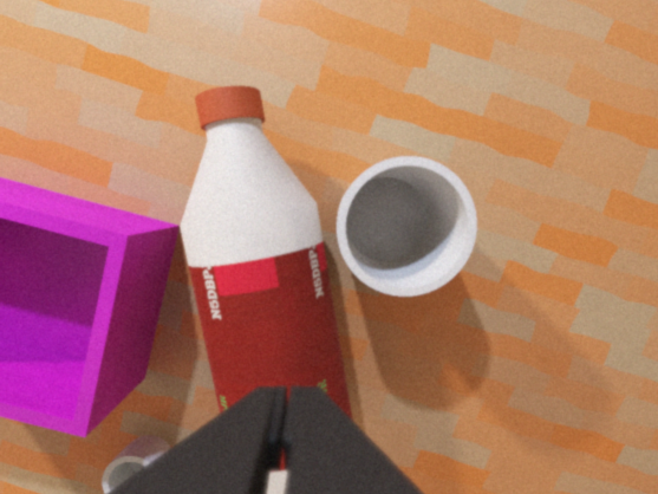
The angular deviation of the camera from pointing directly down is 7 deg.
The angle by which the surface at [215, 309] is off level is 31 deg.
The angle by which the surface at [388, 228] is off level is 0 deg.
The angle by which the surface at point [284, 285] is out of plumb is 64 deg.
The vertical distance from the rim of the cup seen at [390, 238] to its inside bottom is 60 mm.
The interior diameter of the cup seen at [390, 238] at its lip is 50 mm.
